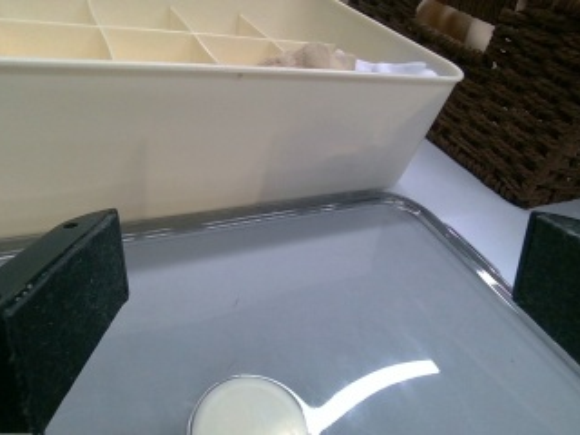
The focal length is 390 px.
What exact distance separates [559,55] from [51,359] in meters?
0.29

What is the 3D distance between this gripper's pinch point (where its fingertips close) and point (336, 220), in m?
0.10

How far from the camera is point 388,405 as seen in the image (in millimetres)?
138

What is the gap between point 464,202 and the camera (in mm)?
266

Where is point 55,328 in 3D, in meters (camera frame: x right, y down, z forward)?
(-0.038, 0.018, 0.062)

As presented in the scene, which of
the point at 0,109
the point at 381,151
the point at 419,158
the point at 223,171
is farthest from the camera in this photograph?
the point at 419,158

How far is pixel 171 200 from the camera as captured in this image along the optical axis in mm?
177

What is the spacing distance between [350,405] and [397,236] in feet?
0.35

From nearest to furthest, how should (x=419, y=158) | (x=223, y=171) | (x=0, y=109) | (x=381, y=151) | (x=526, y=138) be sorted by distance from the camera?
1. (x=0, y=109)
2. (x=223, y=171)
3. (x=381, y=151)
4. (x=526, y=138)
5. (x=419, y=158)

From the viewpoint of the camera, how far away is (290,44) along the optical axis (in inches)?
11.45

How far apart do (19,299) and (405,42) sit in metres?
0.26

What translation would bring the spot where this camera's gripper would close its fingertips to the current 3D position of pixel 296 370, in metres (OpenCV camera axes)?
(-0.005, 0.048, 0.027)

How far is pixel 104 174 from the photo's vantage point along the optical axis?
0.15m

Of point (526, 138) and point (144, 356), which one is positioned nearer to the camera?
point (144, 356)

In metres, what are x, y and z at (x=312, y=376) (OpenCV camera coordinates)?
(0.008, 0.056, 0.140)

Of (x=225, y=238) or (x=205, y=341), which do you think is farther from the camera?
(x=225, y=238)

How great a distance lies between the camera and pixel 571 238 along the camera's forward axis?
77 mm

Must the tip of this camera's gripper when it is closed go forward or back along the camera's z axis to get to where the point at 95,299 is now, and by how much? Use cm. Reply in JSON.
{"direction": "back", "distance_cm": 3.7}

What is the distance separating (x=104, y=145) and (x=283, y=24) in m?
0.25

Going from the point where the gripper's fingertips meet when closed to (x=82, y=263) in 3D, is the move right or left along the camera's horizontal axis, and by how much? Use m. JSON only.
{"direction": "left", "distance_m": 0.045}

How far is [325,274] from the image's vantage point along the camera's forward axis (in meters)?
0.18

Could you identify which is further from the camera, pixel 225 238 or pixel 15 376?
pixel 225 238

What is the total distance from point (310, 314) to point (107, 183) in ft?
0.32

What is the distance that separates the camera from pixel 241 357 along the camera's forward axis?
0.14 m

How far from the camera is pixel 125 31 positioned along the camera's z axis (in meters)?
0.23

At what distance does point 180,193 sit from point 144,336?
6.6 cm

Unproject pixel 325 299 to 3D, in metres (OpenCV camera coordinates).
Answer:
(0.015, 0.035, 0.169)
